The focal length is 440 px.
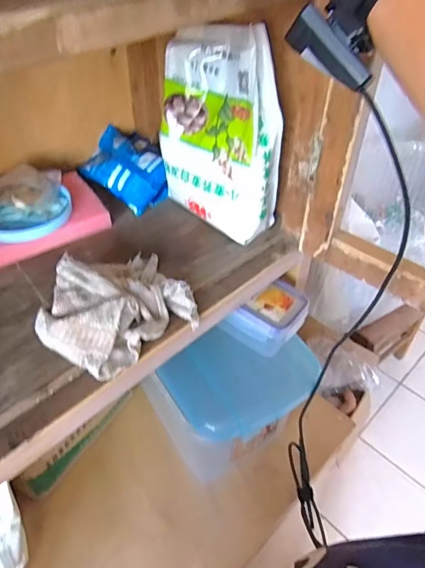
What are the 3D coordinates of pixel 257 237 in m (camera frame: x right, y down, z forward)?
(0.062, -0.063, 0.589)

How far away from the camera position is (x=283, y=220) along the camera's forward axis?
58.6 cm

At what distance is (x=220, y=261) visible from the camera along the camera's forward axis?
555 millimetres

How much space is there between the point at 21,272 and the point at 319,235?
14.50 inches

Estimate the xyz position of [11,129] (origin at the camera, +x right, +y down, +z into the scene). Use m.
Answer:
(-0.276, -0.211, 0.598)

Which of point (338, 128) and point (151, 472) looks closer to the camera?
point (338, 128)

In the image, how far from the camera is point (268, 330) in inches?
21.52

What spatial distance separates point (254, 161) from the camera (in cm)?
51.0

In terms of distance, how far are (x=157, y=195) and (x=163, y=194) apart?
0.013 m

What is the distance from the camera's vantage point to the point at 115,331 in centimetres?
43.1

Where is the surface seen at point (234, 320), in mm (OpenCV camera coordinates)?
(28, 47, 566)

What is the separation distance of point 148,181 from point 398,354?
1.342 meters

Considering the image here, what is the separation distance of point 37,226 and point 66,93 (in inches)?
7.73

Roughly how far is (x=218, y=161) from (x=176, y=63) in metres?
0.128

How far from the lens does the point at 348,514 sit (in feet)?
4.244

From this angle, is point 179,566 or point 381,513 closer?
point 179,566

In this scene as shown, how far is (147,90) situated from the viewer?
0.674 metres

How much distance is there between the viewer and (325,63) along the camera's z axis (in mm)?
316

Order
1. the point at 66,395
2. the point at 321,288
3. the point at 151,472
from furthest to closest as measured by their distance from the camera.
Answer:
the point at 321,288
the point at 151,472
the point at 66,395

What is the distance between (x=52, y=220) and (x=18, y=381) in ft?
0.772

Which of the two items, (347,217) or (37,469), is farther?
(347,217)

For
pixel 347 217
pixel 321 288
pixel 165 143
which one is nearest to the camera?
pixel 165 143

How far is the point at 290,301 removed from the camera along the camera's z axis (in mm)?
574
